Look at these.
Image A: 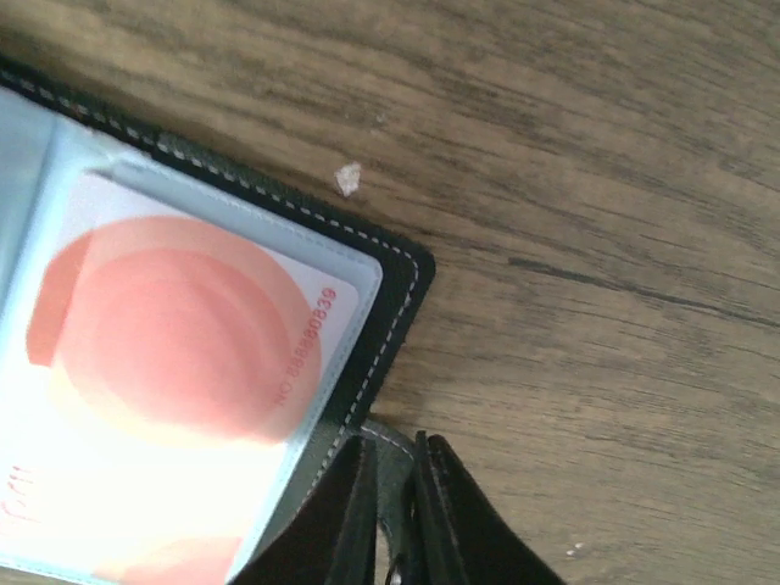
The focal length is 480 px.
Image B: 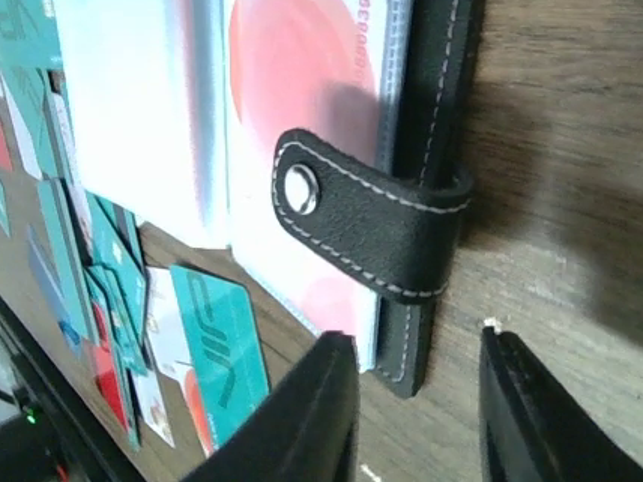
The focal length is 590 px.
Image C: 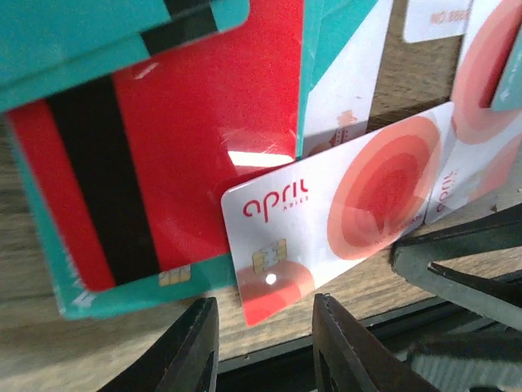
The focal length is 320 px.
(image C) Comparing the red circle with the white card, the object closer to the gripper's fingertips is the white card.
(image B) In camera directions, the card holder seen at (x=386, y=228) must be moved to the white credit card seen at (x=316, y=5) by 15 millimeters to the left, 42 millimeters up and 15 millimeters forward.
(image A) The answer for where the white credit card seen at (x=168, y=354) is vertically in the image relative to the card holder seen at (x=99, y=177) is down.
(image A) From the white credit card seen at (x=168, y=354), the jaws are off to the right as seen in the photo.
